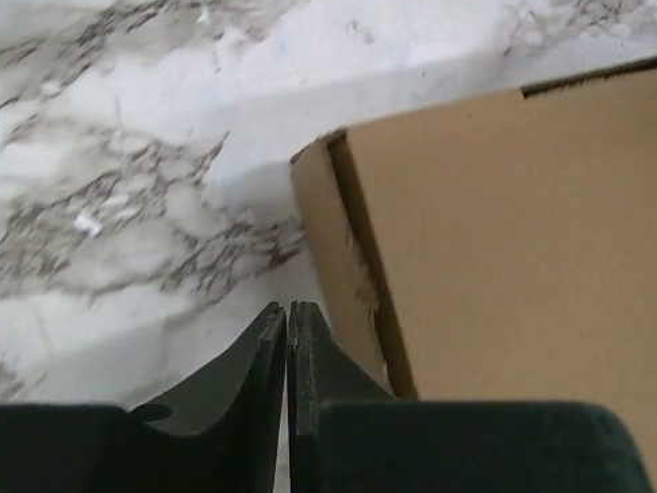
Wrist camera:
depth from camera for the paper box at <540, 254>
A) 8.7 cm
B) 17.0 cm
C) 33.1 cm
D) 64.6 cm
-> B)
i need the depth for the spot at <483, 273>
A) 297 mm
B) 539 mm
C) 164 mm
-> C)
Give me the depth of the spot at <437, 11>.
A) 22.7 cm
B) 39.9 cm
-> A)
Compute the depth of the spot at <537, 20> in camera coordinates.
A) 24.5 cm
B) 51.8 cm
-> A)
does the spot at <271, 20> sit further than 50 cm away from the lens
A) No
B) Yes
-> A)
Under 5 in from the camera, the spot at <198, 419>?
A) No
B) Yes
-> B)
